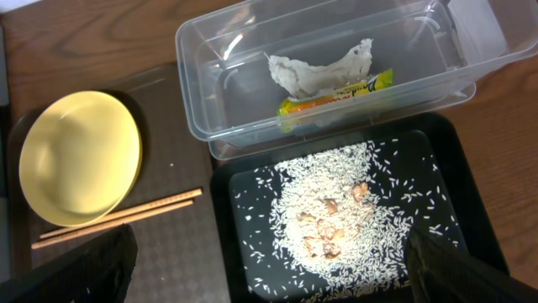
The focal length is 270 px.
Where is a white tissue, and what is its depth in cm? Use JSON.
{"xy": [301, 78], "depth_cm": 33.1}
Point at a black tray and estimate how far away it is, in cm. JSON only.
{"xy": [426, 130], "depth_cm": 31.8}
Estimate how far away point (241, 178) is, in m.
0.35
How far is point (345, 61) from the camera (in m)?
0.33
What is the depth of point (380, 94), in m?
0.25
